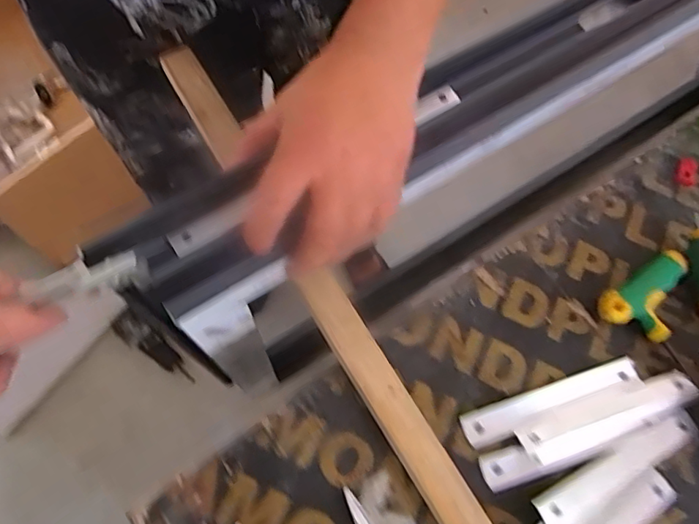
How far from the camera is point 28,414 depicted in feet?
3.69

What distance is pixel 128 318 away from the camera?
3.765ft

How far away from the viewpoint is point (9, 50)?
1.34 meters

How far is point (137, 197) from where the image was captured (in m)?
1.50

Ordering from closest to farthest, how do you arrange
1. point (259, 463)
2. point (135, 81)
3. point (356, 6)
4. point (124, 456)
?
point (356, 6), point (259, 463), point (135, 81), point (124, 456)

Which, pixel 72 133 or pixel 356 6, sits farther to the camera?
pixel 72 133

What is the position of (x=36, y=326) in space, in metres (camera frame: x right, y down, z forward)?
(-0.160, 0.033, 0.273)

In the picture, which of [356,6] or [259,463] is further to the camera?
[259,463]

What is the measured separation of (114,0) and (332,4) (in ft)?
0.56

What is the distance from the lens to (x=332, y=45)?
319mm

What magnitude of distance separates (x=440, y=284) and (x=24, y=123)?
4.279 ft

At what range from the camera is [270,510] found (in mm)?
341

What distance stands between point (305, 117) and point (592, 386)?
279 millimetres

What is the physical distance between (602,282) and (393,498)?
9.03 inches

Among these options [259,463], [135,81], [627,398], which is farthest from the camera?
[135,81]

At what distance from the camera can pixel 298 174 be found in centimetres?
30.0

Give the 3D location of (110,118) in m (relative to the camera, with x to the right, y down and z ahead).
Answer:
(-0.250, -0.150, 0.556)

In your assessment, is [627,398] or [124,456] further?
[124,456]

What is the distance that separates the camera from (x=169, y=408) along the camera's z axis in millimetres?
1086

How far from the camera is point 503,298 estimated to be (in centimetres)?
40.3

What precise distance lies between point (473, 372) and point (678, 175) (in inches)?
9.84

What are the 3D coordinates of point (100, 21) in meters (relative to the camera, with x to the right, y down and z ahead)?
(-0.204, -0.197, 0.435)

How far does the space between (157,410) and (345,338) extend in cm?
86.1
